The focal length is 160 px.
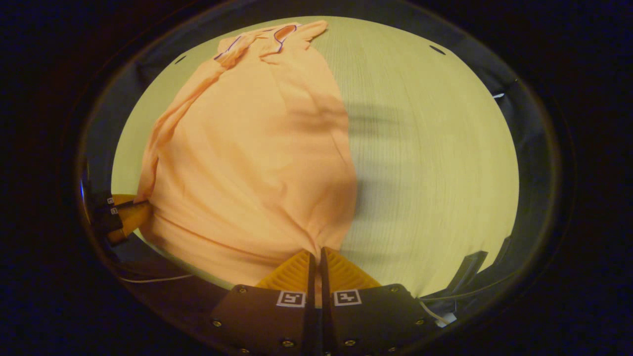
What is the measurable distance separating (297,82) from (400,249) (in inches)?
8.85

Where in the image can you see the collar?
(277, 37)

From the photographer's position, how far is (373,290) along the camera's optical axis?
0.063 m

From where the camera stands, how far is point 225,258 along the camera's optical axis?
0.435 feet

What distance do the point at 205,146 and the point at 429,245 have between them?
27.0 cm

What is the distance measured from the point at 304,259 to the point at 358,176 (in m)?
0.091

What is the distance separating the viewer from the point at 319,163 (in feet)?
0.432

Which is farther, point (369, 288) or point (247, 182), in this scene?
point (247, 182)

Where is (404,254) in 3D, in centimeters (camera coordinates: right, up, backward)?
(8.7, -8.0, -12.2)

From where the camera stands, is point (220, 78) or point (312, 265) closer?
point (312, 265)

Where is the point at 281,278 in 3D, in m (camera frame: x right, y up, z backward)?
(-0.023, -0.074, -0.086)

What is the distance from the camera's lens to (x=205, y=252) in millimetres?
134

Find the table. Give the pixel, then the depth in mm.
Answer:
(435, 148), 132 mm

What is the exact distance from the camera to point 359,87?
5.65 inches

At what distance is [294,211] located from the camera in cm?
13.0

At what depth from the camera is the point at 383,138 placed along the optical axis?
0.444 feet

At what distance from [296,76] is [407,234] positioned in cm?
22.5

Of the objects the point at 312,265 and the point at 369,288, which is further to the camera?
the point at 312,265

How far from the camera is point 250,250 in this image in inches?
5.18
